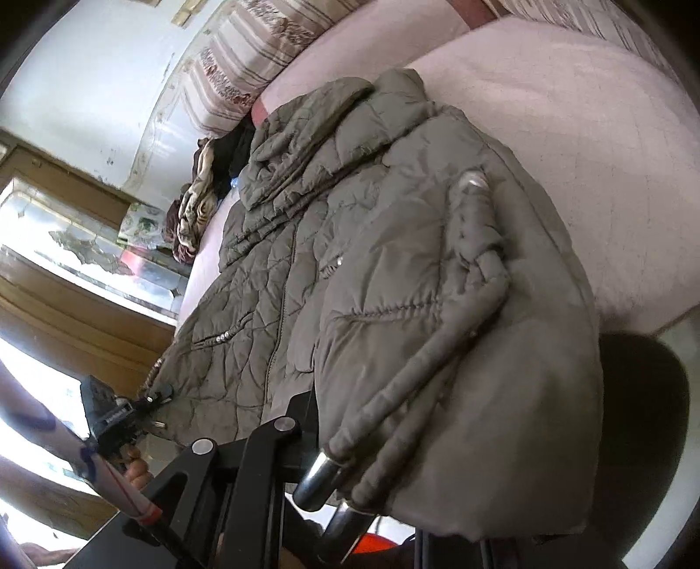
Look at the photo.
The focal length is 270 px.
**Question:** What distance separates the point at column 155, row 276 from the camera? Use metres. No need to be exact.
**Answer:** Around 1.15 m.

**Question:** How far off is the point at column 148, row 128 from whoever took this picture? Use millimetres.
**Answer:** The point at column 148, row 128 sits about 823 mm away.

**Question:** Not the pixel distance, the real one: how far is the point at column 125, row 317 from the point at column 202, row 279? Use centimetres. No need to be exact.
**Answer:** I'd say 69 cm.

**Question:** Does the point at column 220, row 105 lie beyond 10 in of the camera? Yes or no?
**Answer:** Yes

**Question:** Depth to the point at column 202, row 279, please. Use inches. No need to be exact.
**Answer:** About 29 in.

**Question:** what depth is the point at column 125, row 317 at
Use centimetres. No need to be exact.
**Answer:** I'd estimate 98 cm.

